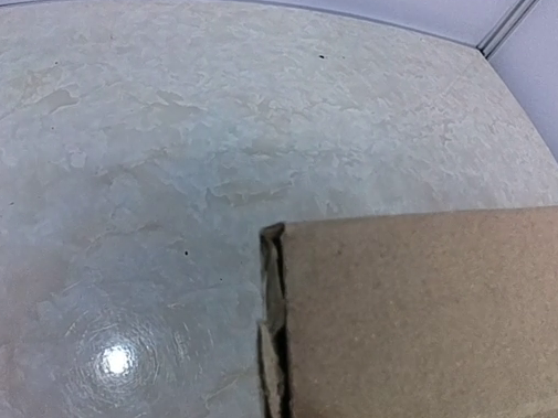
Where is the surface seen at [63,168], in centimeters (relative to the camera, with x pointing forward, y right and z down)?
(29.2, -18.0, -3.6)

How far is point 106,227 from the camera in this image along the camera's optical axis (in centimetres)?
28.0

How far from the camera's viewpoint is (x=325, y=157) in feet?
1.279

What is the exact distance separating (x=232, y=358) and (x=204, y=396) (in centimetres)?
3.4

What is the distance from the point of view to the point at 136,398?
224 mm

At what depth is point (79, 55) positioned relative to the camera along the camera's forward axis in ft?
1.181

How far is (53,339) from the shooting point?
225mm

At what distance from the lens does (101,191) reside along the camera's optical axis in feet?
0.961

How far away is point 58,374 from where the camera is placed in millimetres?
214

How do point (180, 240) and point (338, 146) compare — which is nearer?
point (180, 240)

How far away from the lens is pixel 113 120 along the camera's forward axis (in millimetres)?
331

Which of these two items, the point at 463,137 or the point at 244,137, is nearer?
the point at 244,137

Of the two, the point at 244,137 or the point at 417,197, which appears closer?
the point at 244,137

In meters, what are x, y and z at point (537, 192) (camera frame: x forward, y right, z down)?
(0.513, 0.399, -0.031)

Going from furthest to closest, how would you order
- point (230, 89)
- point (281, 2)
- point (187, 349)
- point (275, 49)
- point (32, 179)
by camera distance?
point (281, 2) > point (275, 49) > point (230, 89) > point (32, 179) > point (187, 349)

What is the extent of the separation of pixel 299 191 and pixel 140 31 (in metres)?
0.270

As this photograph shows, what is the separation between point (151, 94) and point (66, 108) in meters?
0.085

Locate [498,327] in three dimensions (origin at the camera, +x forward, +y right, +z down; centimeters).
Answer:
(4.7, 3.1, 1.6)

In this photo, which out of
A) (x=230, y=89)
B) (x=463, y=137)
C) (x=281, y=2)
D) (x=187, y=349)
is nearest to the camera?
(x=187, y=349)

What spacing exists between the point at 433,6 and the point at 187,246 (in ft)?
2.135

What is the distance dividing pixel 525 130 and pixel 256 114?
519 millimetres

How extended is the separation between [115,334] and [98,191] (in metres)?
0.117

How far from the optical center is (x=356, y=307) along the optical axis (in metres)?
0.052
